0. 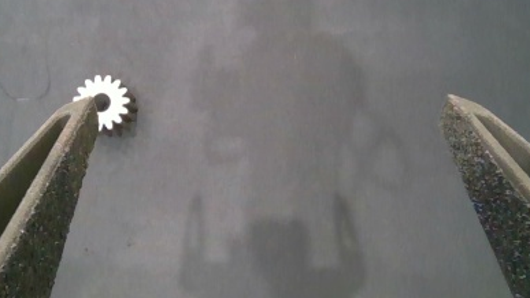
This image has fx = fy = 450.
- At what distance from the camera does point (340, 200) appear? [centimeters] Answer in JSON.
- {"result_cm": 33.9}
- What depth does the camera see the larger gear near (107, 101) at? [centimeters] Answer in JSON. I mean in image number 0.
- {"result_cm": 32.4}
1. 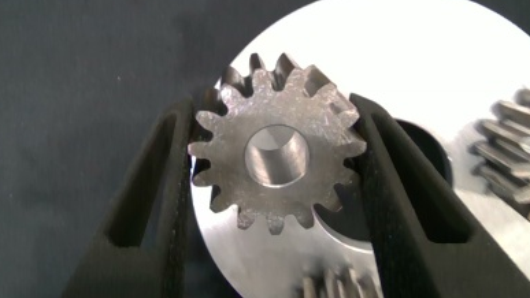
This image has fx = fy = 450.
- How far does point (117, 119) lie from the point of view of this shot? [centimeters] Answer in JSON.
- {"result_cm": 17.1}
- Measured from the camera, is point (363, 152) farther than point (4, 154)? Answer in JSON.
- {"result": false}
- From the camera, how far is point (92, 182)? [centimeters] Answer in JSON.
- {"result_cm": 17.8}
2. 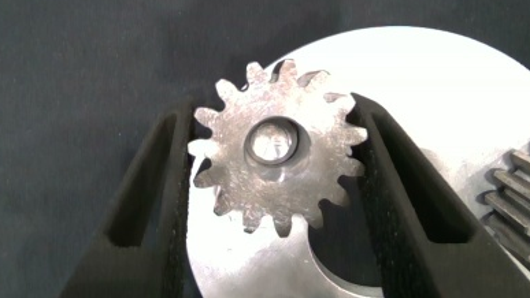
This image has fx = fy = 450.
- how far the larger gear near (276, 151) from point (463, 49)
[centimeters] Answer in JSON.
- {"result_cm": 6.9}
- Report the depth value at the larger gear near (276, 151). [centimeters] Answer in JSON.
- {"result_cm": 11.2}
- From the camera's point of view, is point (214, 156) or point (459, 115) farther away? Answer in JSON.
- {"result": "point (459, 115)"}
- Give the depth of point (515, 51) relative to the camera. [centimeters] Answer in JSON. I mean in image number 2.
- {"result_cm": 14.7}
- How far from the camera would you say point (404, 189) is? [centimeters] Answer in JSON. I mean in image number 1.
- {"result_cm": 9.8}
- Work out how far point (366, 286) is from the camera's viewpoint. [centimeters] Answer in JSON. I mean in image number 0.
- {"result_cm": 33.1}
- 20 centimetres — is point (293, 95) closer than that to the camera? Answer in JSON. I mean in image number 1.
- {"result": true}
